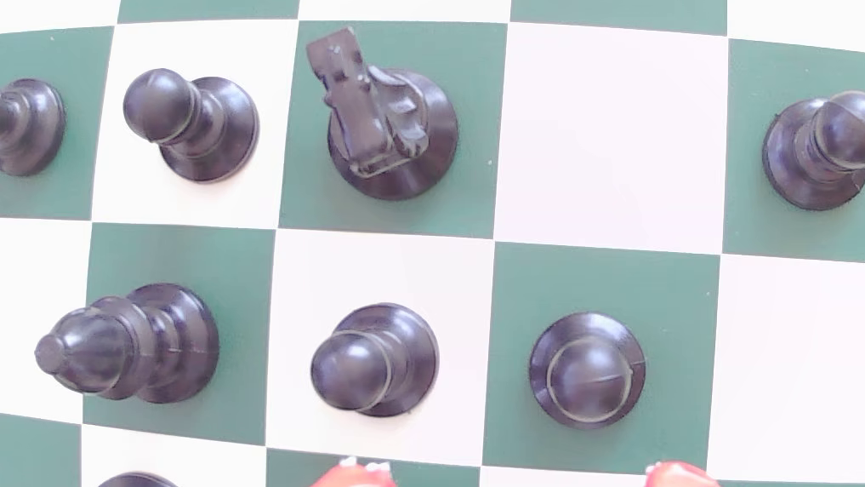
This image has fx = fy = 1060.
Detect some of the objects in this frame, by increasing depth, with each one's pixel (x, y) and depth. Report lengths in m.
- black chess pawn: [587, 369]; 0.143 m
- black chess pawn: [381, 360]; 0.143 m
- black chess pawn: [393, 134]; 0.145 m
- black chess pawn: [155, 342]; 0.151 m
- black chess pawn: [206, 129]; 0.160 m

